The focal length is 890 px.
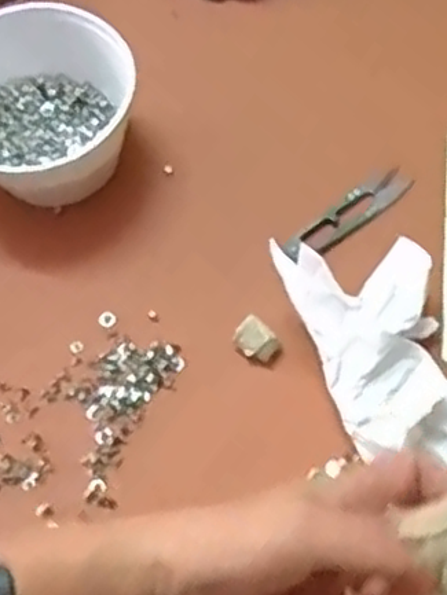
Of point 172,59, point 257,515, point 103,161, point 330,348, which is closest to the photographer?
point 257,515

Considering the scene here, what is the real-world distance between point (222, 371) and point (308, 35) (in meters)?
0.271

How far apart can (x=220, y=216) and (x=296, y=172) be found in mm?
63

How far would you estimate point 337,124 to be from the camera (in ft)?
2.045

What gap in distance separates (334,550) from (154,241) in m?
0.294

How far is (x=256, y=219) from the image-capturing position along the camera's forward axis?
1.926 ft

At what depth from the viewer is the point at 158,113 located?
0.618 metres

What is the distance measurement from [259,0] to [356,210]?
19.8 centimetres

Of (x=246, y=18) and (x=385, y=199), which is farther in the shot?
(x=246, y=18)

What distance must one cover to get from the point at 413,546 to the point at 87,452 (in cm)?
25.5

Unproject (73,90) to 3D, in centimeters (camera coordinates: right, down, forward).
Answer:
(-10.6, -14.7, 62.7)

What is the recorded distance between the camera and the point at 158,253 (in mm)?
587

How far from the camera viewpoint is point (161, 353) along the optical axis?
560 mm

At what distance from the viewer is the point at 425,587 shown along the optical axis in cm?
36.8

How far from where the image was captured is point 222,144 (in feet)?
2.006

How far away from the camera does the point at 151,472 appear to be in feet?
1.772

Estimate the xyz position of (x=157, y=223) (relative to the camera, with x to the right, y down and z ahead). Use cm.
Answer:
(-4.4, -5.0, 59.7)

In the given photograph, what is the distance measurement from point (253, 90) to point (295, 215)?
110 millimetres

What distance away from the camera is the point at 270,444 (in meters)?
0.539

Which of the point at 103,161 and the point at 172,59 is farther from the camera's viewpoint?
the point at 172,59

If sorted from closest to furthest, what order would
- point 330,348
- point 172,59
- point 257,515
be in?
point 257,515, point 330,348, point 172,59

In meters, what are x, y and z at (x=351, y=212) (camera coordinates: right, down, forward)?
(0.086, -0.057, 0.593)

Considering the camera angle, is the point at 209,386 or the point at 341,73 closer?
the point at 209,386
